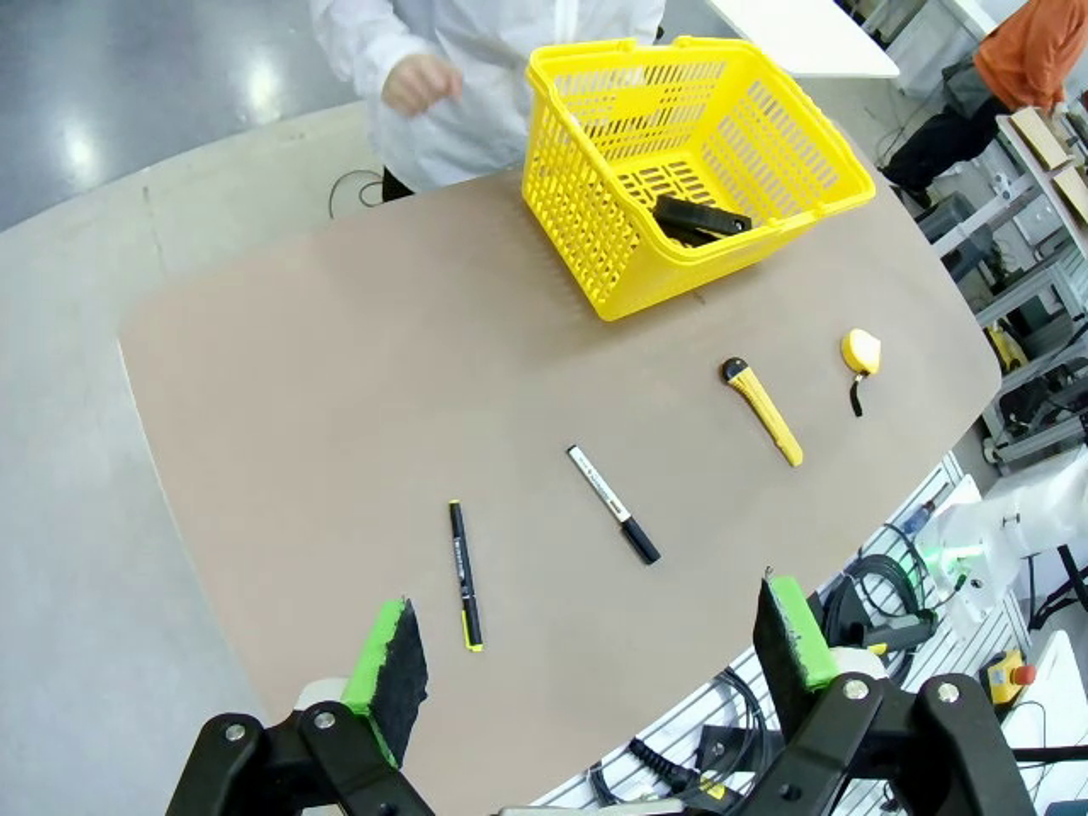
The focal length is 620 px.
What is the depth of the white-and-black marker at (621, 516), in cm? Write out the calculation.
Real size ≈ 13.4 cm
Endpoints: (572, 448), (654, 560)
Apparent size = √((654 - 572)² + (560 - 448)²) = 139 px
Depth = focal length × real size / apparent size = 620 × 13.4 / 139 = 59.8 cm
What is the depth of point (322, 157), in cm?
167.1
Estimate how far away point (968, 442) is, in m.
2.055
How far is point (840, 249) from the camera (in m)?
0.830
